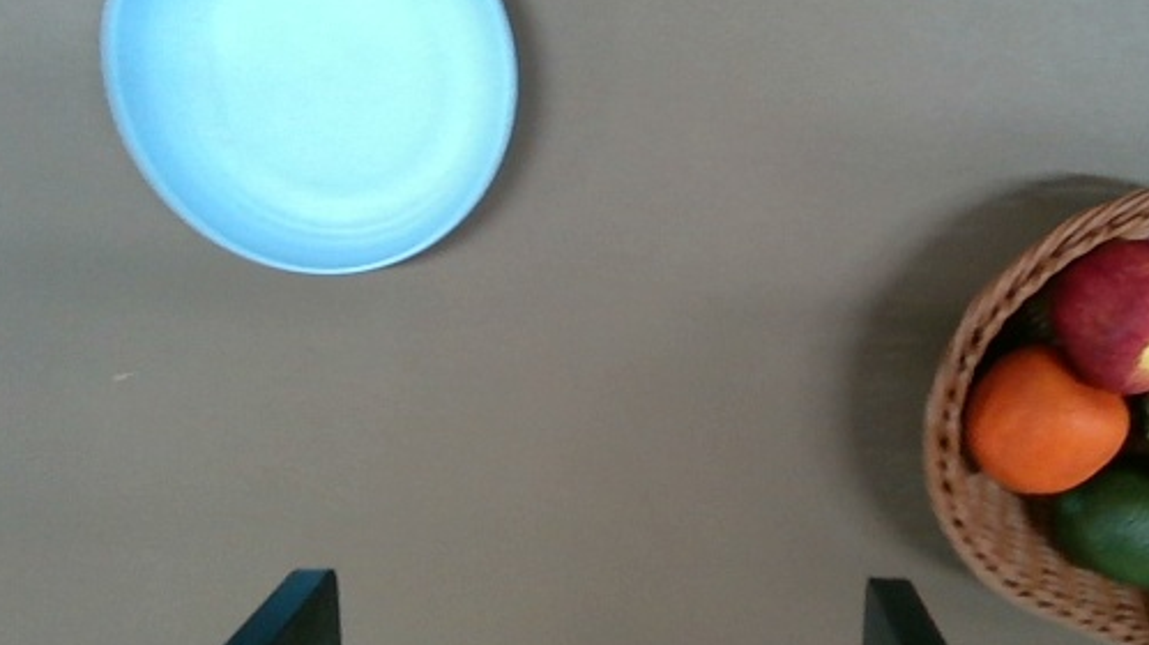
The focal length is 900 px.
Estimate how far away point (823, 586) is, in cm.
54.3
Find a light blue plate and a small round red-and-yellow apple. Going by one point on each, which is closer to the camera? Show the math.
Light blue plate: at (312, 74), depth ~ 45.3 cm
Small round red-and-yellow apple: at (1140, 321), depth ~ 39.8 cm
Depths: 39.8 < 45.3
Closer to the camera: small round red-and-yellow apple
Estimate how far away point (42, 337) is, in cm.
49.5
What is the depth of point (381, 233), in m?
0.464
